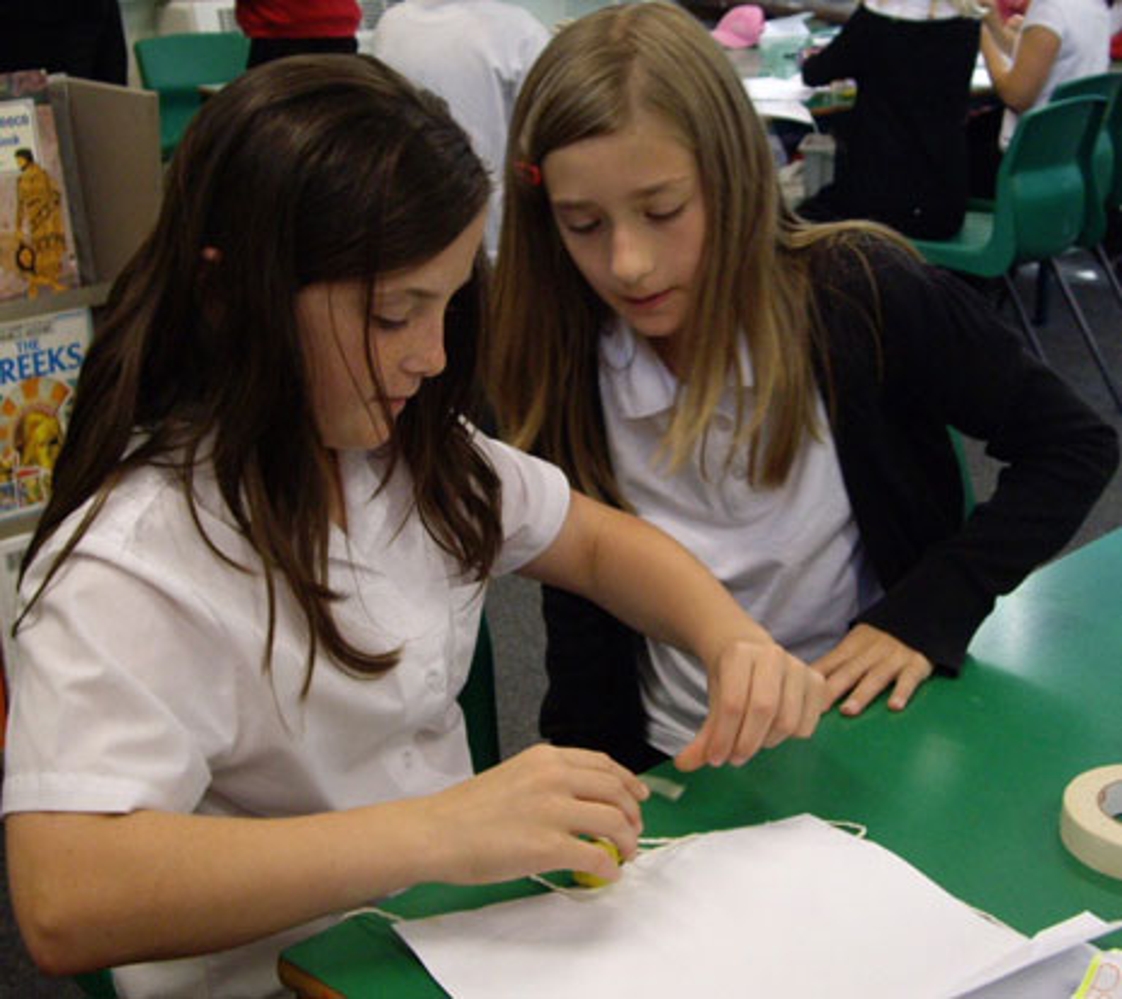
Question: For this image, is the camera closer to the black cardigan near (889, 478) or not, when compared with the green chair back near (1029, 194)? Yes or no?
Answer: yes

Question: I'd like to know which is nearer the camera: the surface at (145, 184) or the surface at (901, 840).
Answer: the surface at (901, 840)

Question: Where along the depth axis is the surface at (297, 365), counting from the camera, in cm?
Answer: ~92.7 centimetres

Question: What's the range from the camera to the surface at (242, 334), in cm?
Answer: ~92.7 centimetres

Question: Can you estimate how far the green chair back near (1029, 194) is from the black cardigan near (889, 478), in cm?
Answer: ~136.3 centimetres

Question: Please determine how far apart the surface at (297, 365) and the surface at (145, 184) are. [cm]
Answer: ~72.5 centimetres

